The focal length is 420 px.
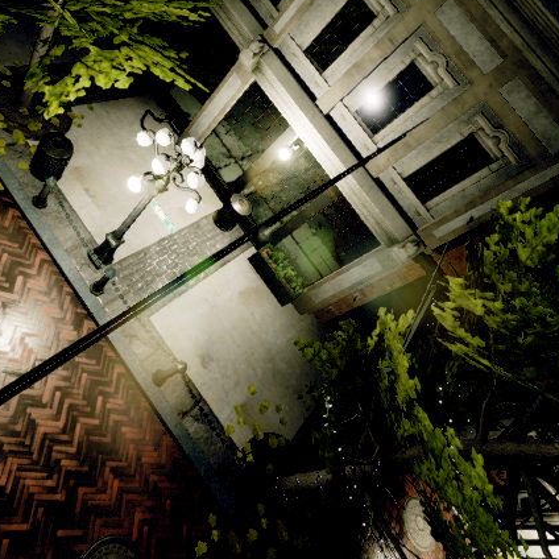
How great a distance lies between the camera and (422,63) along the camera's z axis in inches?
279

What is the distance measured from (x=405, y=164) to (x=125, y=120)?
6.61 metres

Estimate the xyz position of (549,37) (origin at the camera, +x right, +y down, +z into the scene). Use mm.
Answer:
(3774, -3434, 5980)

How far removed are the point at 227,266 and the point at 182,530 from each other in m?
5.11

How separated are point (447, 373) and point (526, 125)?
4.49m

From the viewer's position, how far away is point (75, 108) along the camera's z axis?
8.86 meters

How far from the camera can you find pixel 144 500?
7072mm

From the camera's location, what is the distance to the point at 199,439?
793 centimetres

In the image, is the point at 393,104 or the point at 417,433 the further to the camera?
the point at 393,104

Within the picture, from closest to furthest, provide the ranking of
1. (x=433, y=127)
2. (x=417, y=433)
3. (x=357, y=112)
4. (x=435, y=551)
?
(x=417, y=433)
(x=433, y=127)
(x=357, y=112)
(x=435, y=551)

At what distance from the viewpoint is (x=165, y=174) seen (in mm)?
5858

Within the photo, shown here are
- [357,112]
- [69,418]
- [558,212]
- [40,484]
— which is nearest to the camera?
[558,212]

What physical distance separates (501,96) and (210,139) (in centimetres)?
626

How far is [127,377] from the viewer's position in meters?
7.58

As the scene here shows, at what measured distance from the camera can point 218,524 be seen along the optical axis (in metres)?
7.74

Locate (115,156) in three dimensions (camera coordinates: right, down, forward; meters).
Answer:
(-3.79, -2.84, 9.08)

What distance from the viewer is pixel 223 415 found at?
332 inches

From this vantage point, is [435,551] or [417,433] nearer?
[417,433]

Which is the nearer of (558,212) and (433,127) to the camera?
(558,212)

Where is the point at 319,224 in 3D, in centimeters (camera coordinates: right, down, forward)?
(87, -128, 964)

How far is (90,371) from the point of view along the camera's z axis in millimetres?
7196

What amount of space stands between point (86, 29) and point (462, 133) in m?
6.27

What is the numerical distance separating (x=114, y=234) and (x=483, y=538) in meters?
6.38
